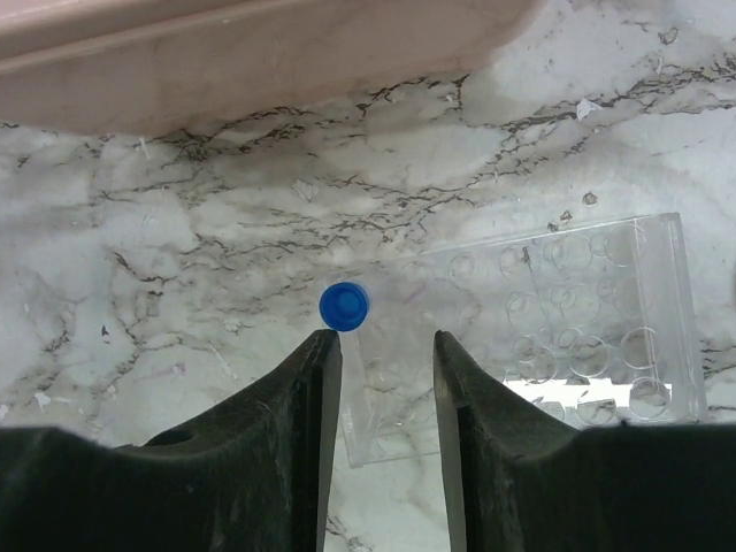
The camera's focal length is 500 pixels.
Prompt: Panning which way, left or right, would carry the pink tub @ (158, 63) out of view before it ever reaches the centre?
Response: Right

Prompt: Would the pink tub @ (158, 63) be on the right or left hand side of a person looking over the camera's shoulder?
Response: Left

